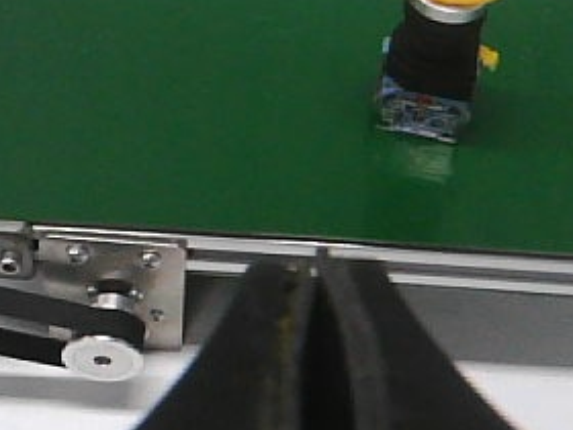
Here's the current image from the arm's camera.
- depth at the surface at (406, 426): 3.1in
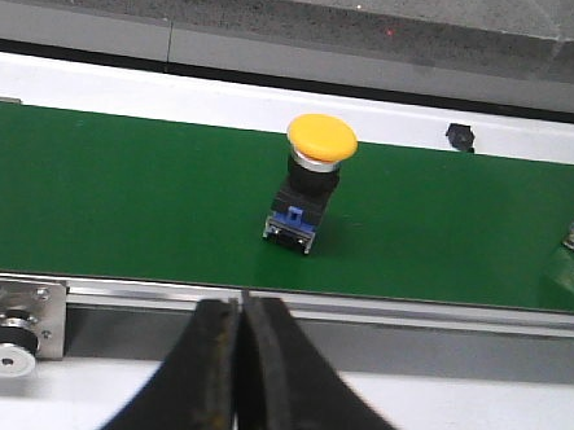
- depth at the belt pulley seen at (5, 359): 12.7in
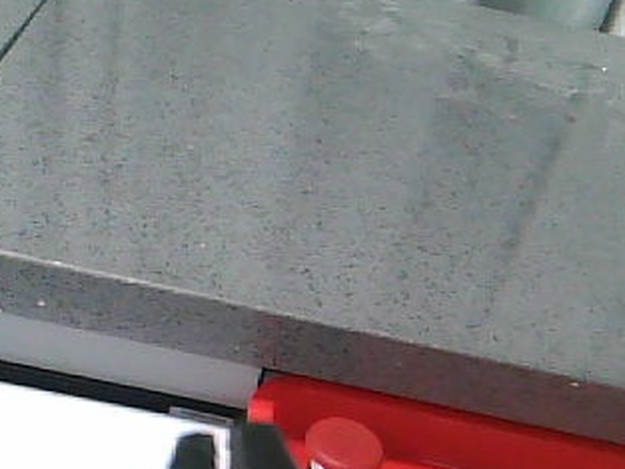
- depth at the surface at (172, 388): 22.5in
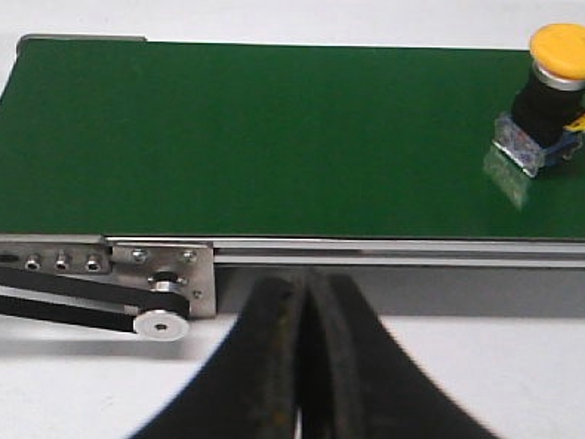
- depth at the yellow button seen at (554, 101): 13.9in
